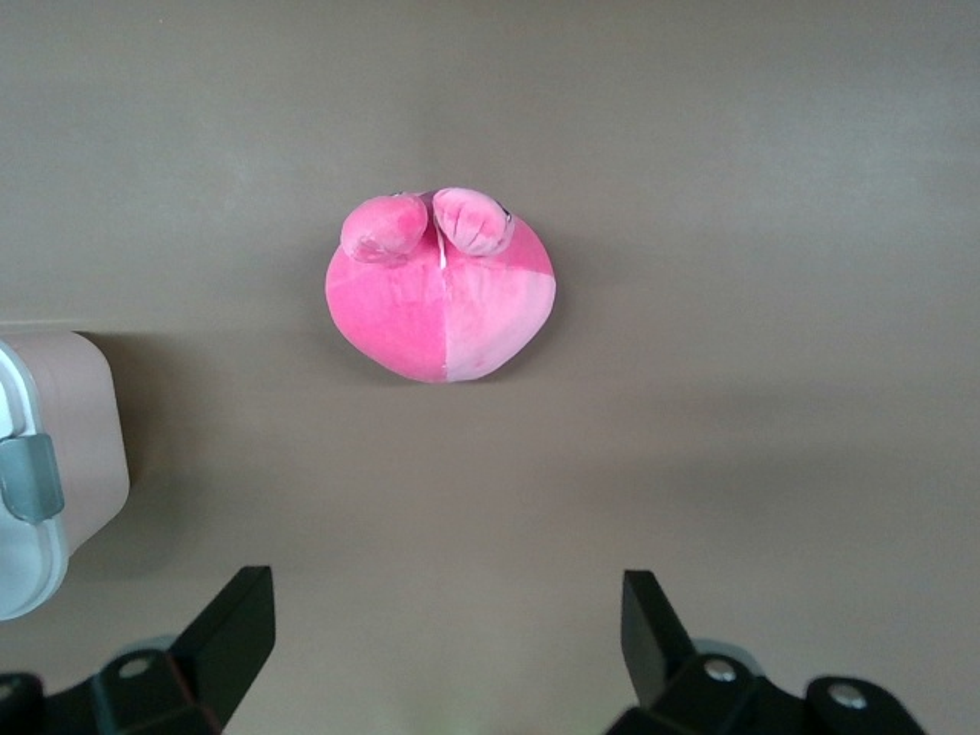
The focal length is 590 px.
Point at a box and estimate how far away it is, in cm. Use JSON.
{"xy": [54, 475], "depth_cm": 44.2}
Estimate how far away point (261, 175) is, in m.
0.54
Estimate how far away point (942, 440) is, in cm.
59.1
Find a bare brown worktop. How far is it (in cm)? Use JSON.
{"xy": [764, 230], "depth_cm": 55.3}
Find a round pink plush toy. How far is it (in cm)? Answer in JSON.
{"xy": [441, 299], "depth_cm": 41.7}
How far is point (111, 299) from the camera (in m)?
0.56
